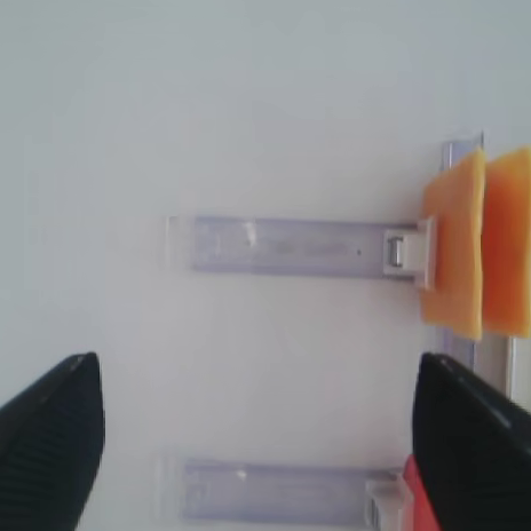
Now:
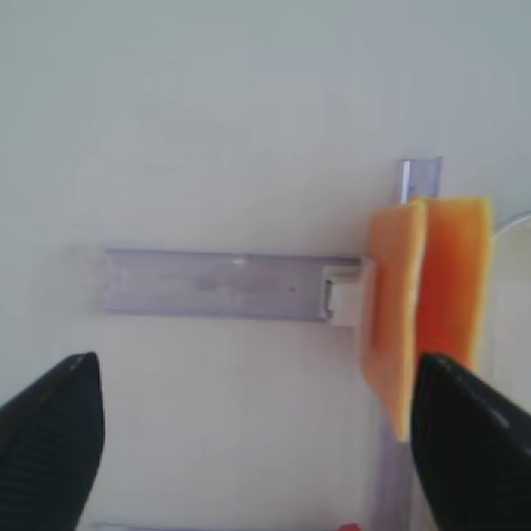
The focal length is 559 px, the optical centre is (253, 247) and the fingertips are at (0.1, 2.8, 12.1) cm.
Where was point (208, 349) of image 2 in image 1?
[286, 304]
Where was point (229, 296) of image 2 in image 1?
[305, 258]
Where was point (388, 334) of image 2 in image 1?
[453, 274]
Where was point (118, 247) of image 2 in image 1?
[204, 216]
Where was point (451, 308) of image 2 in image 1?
[507, 244]
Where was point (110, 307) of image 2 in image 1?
[199, 266]
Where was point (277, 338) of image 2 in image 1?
[346, 294]
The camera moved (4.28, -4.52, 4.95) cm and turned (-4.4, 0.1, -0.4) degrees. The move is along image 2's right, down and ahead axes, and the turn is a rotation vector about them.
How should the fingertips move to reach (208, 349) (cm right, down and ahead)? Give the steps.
Match in image 1: (286, 304)
Lens distortion: small
With the camera's turn undone = (286, 304) rotated by (4.4, -0.1, 0.4) degrees = (285, 261)
Parallax in y = 261 - 349 = -88 px
Pixels from centre = 261 - 247 = 14 px
Depth = (focal length * move down - pixels from centre * move ahead) / parallax = (559 * (-4.52) - 14 * 4.95) / (-88) = (-2526.68 - 69.3) / (-88) = -2595.98 / (-88) = 29.5 cm
Right of the camera = (x - centre x) * depth / focal length = (208 - 253) * 29.5 / 559 = -2.4 cm
Down from the camera = (y - centre y) * depth / focal length = (349 - 247) * 29.5 / 559 = 5.4 cm
Offset = (right, down, depth) - fingertips = (-2.4, 5.4, 29.5) - (0.1, 2.8, 12.1) = (-2.5, 2.6, 17.4) cm
Would closing now pinch that exact spot? no
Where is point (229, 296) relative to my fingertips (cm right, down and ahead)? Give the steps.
Match in image 1: (305, 258)
Lens distortion: small
With the camera's turn undone = (305, 258) rotated by (4.4, -0.1, 0.4) degrees = (304, 215)
Parallax in y = 215 - 296 = -81 px
Pixels from centre = 215 - 247 = -32 px
Depth = (focal length * move down - pixels from centre * move ahead) / parallax = (559 * (-4.52) - (-32) * 4.95) / (-81) = (-2526.68 - (-158.4)) / (-81) = -2368.28 / (-81) = 29.2 cm
Right of the camera = (x - centre x) * depth / focal length = (229 - 253) * 29.2 / 559 = -1.3 cm
Down from the camera = (y - centre y) * depth / focal length = (296 - 247) * 29.2 / 559 = 2.6 cm
Offset = (right, down, depth) - fingertips = (-1.3, 2.6, 29.2) - (0.1, 2.8, 12.1) = (-1.4, -0.2, 17.1) cm
Would closing now pinch that exact spot? no
